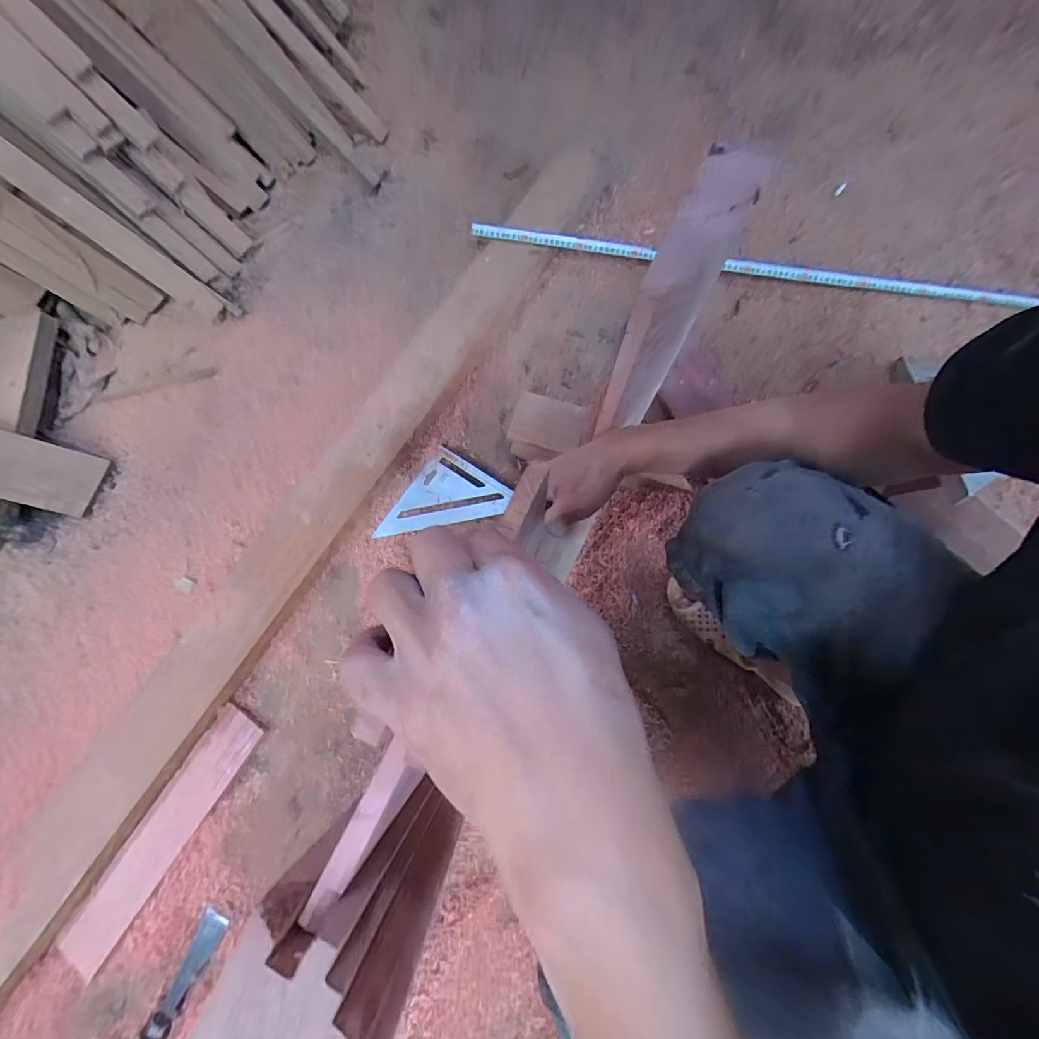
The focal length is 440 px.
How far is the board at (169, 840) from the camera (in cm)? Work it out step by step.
Edge pixels: (248, 714), (70, 966)
Actual span: about 42.3 cm
Span in the image = sqrt((248 - 70)^2 + (966 - 714)^2) = 309 px
Distance from the camera = focal length * actual span / span in the image = 440 * 42.3 / 309 = 60.2 cm
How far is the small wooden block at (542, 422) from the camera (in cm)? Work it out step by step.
Edge pixels: (508, 420), (581, 440)
Actual span: about 11.8 cm
Span in the image = sqrt((581 - 508)^2 + (440 - 420)^2) = 76 px
Distance from the camera = focal length * actual span / span in the image = 440 * 11.8 / 76 = 68.3 cm
